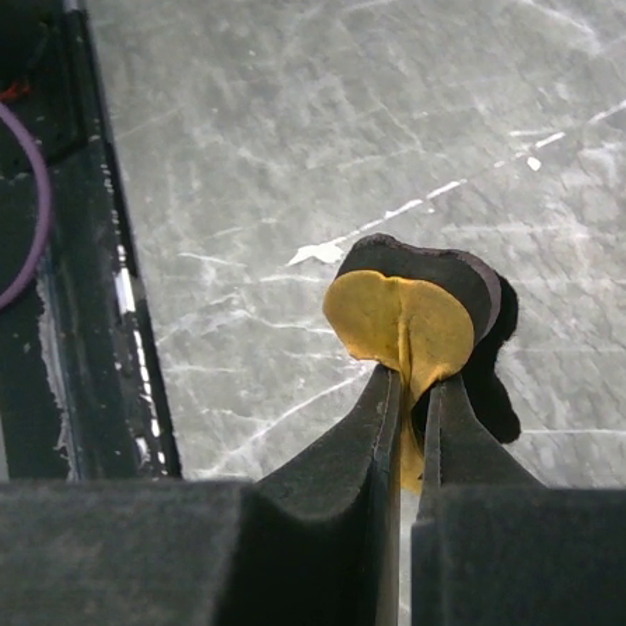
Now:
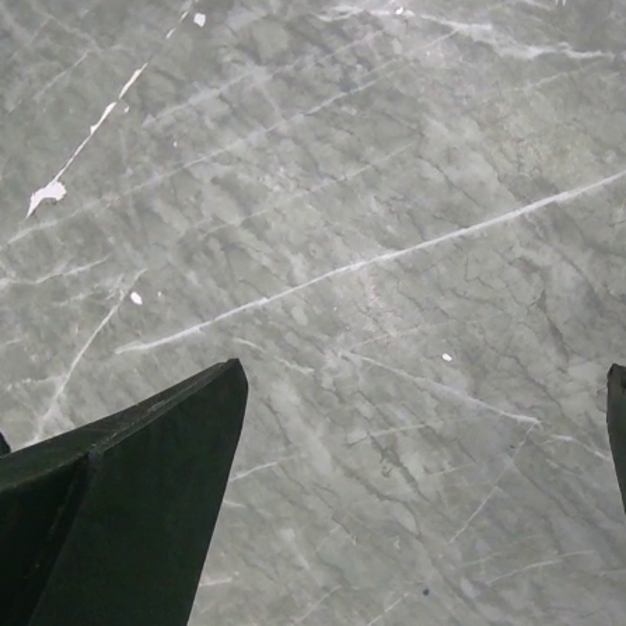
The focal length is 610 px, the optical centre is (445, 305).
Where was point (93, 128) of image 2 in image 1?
[389, 213]
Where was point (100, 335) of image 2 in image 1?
[324, 398]
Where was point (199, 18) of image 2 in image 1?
[533, 163]
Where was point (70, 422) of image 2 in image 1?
[259, 467]
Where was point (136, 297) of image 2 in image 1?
hidden
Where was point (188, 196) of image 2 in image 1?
hidden
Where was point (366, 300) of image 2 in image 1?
[621, 468]
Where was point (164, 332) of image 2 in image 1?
hidden
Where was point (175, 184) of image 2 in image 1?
hidden
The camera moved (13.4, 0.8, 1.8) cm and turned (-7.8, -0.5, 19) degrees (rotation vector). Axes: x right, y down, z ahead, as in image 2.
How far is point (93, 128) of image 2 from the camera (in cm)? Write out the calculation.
In image 1: (389, 213)
Lens distortion: small
Corrected for the turn = (389, 213) rotated by (7.8, 0.5, -19) degrees = (351, 151)
Shift in x = 351 - 93 = 258 px
Pixels from centre = 351 - 445 = -94 px
Depth = (focal length · move right - pixels from centre · move ahead) / shift = (610 · 13.4 - (-94) · 1.8) / 258 = (8174 - (-169.2)) / 258 = 8343.2 / 258 = 32.3 cm
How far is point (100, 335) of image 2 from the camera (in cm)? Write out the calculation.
In image 1: (324, 398)
Lens distortion: small
Corrected for the turn = (324, 398) rotated by (7.8, 0.5, -19) degrees = (354, 348)
Shift in x = 354 - 100 = 254 px
Pixels from centre = 354 - 445 = -91 px
Depth = (focal length · move right - pixels from centre · move ahead) / shift = (610 · 13.4 - (-91) · 1.8) / 254 = (8174 - (-163.8)) / 254 = 8337.8 / 254 = 32.8 cm
